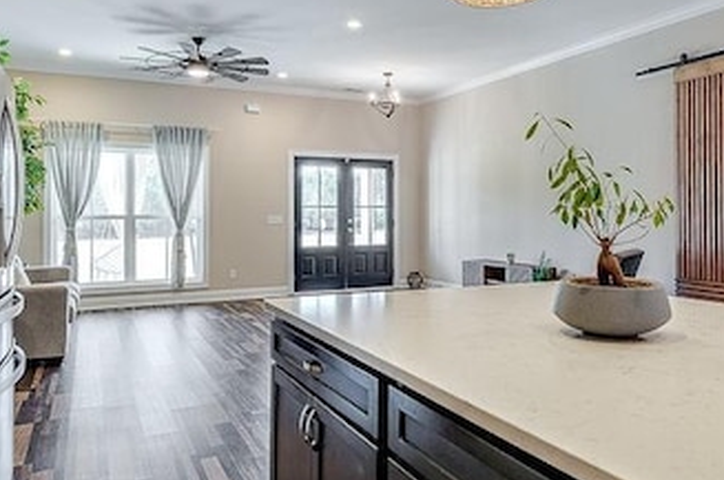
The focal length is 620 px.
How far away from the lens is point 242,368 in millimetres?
4940

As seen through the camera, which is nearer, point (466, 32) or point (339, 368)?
point (339, 368)

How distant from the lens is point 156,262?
27.0 feet

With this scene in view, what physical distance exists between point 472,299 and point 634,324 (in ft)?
2.63

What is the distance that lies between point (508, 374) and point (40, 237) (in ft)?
24.8

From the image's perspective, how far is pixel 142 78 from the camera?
790 centimetres

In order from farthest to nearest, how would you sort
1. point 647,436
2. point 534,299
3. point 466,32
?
point 466,32, point 534,299, point 647,436

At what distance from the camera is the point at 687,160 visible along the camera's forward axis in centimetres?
511

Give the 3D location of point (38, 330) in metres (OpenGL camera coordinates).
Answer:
(-2.50, -0.71, -5.00)

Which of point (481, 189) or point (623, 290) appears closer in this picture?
point (623, 290)

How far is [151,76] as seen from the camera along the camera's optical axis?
782 cm

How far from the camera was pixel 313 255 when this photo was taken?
9.02 metres

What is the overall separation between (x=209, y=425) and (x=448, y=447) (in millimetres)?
2835

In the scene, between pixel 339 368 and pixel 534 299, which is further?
pixel 534 299

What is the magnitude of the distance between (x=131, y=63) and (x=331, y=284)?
397 centimetres

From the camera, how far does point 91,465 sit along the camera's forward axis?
3131 millimetres

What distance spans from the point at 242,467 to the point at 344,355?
5.86 ft

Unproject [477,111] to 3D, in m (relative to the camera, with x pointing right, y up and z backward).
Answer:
(1.57, 1.72, -8.17)

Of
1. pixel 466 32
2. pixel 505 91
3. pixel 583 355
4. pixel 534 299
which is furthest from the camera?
pixel 505 91

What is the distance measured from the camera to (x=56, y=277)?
20.3 ft

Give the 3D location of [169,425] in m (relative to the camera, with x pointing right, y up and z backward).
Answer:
(-1.10, -1.08, -3.68)

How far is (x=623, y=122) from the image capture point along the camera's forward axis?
19.1 ft

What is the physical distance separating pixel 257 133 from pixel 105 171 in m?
1.98
